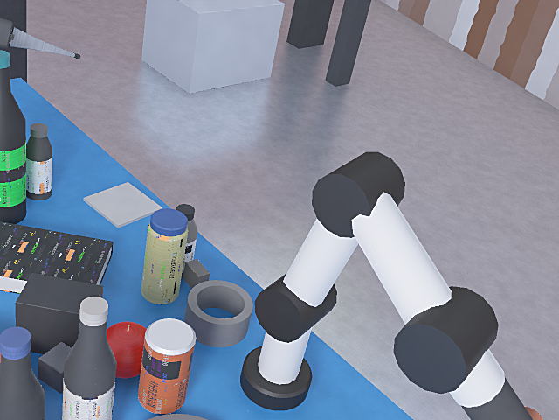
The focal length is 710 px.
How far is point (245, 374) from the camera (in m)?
1.015
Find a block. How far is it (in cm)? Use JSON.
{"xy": [195, 273], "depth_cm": 117.0}
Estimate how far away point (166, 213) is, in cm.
109.1
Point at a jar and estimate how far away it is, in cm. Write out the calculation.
Pixel: (164, 255)
Endpoints: (159, 304), (170, 208)
Span in the image = √((170 - 159)² + (304 - 208)²) = 97 px
True span ≈ 15.8 cm
Depth = focal length · true span / span in the image = 710 · 15.8 / 97 = 115.6 cm
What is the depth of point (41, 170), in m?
1.278
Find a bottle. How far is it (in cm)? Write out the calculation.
Pixel: (38, 164)
Endpoints: (39, 123), (39, 199)
Span in the image = 199 - 123 = 76 px
True span ≈ 14.5 cm
Depth = focal length · true span / span in the image = 710 · 14.5 / 76 = 135.5 cm
